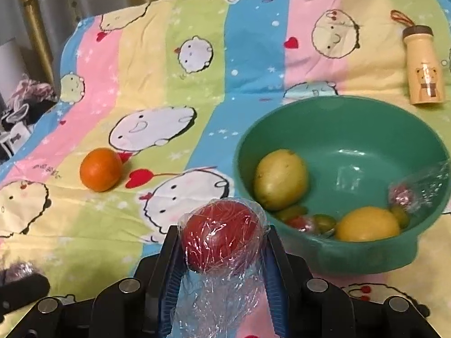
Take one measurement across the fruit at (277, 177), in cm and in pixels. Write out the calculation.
True size ≈ 5.6 cm
Opposite edges: (260, 160), (299, 199)
Size in pixels = √((299 - 260)² + (199 - 160)²) = 55 px
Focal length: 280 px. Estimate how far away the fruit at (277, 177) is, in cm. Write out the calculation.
Depth = focal length × true size / size in pixels = 280 × 5.6 / 55 = 28.5 cm
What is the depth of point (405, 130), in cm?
25.6
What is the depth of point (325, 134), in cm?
32.3
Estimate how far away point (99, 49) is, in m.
0.577
